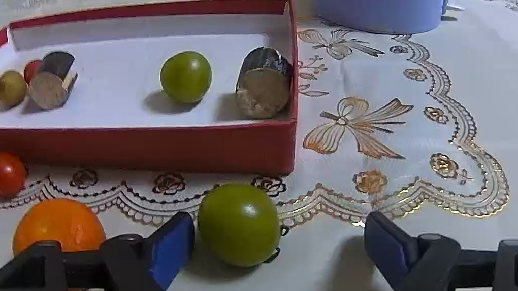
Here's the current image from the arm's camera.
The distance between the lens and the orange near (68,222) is 0.135 m.
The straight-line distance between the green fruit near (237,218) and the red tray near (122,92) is 0.187 m.
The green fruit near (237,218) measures 0.030 m across.
